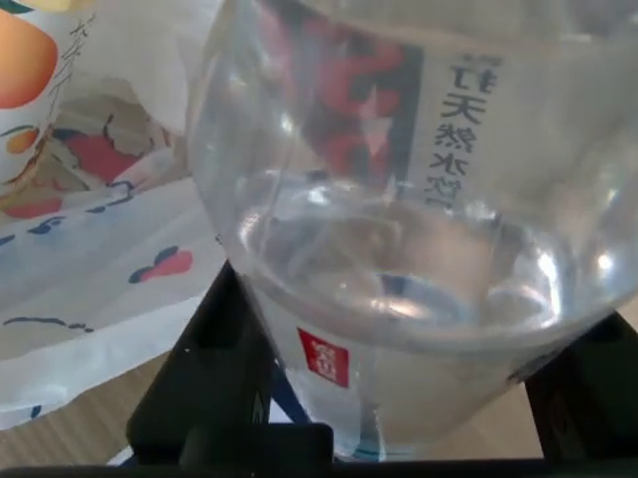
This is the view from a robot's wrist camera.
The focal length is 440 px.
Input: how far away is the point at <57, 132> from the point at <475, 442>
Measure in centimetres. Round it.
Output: They're about 36 centimetres apart.
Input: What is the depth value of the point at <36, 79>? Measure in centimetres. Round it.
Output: 19 centimetres, roughly.
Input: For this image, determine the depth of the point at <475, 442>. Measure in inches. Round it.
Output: 13 inches or so.
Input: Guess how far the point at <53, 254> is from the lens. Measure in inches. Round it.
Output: It's about 8 inches away.
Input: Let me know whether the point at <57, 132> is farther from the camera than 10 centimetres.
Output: yes
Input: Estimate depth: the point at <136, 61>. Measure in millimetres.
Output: Around 264 millimetres.
